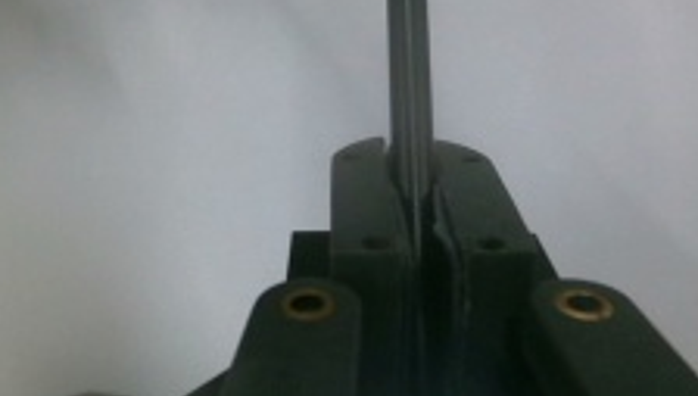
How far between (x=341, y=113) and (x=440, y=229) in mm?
122

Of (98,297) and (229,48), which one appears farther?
(229,48)

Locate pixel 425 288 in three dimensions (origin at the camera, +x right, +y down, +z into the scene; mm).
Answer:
(10, 12, 88)

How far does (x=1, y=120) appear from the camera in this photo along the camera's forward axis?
0.23 meters

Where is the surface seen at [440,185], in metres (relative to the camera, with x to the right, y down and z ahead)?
(0.013, -0.002, 0.093)

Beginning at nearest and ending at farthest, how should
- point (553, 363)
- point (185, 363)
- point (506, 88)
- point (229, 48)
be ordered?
point (553, 363) → point (185, 363) → point (506, 88) → point (229, 48)

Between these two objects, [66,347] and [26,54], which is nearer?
[66,347]

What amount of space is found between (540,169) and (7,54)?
7.79 inches

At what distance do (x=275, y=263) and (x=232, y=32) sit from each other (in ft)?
0.31

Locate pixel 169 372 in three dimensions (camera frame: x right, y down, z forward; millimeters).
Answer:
(-44, 43, 170)

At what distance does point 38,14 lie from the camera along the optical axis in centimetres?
26.0

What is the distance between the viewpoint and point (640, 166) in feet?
0.57

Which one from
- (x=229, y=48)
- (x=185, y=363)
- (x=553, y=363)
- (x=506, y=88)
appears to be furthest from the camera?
(x=229, y=48)

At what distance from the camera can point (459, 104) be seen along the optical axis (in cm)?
19.7

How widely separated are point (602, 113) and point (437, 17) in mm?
63

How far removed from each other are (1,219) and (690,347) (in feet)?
0.63

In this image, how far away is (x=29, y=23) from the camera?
258mm

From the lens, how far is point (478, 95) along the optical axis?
197mm

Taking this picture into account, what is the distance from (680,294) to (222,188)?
4.82 inches

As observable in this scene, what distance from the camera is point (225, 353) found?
0.17 m

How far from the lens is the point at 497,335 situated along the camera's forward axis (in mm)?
78

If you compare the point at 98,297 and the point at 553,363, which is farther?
the point at 98,297

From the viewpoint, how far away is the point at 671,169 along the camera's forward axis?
0.566 feet
